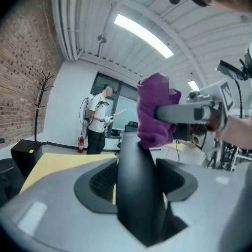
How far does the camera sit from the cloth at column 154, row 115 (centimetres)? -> 11.4 cm.
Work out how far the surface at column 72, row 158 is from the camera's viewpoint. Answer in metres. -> 0.482 m.
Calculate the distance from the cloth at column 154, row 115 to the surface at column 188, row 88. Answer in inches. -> 129.2 in.
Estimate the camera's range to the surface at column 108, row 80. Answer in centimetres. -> 241.9 cm.
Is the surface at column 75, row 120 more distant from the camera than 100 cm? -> Yes.
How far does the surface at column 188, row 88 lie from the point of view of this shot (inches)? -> 79.0 in.
